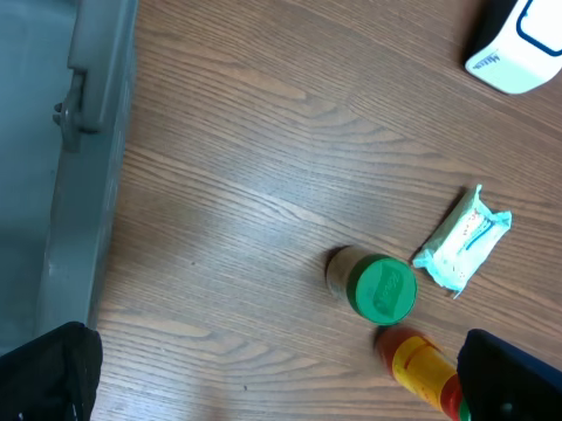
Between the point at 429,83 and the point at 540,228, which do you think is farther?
the point at 540,228

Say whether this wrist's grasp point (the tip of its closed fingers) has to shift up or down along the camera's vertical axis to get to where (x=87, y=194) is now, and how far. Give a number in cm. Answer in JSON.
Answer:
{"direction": "up", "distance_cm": 4.4}

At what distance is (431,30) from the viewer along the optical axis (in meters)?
0.46

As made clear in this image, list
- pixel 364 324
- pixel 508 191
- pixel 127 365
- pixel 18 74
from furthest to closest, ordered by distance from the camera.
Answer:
pixel 508 191
pixel 364 324
pixel 127 365
pixel 18 74

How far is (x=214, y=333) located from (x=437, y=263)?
0.27 meters

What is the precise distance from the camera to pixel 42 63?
362 mm

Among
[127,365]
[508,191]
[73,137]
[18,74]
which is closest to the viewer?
[73,137]

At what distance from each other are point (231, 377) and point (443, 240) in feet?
0.95

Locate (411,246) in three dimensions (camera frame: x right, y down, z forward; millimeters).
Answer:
(159, 44, 465)

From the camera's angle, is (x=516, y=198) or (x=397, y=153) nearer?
(x=397, y=153)

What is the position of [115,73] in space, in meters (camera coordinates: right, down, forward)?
(-0.093, -0.077, 0.210)

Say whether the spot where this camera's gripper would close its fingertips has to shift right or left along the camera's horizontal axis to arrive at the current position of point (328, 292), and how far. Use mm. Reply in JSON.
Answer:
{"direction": "right", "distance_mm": 57}

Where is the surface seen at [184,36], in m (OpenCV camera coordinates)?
(-0.101, -0.182, 0.395)

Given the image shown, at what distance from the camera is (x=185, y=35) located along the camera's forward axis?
395 mm

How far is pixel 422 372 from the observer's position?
1.265 ft

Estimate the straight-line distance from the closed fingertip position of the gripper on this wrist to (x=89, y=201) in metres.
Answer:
0.18

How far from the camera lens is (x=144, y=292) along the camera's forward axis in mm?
397

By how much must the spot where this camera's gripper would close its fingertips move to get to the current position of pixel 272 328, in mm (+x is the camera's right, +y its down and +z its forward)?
(-8, 99, 335)

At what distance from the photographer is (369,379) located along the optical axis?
1.510 feet

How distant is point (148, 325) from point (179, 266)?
2.79 inches

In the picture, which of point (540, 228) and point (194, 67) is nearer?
point (194, 67)

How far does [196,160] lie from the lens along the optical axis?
0.40 m

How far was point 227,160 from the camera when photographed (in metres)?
0.41

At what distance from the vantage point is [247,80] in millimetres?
412

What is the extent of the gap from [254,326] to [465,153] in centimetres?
33.3

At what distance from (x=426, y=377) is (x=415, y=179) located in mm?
222

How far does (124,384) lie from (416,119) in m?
0.45
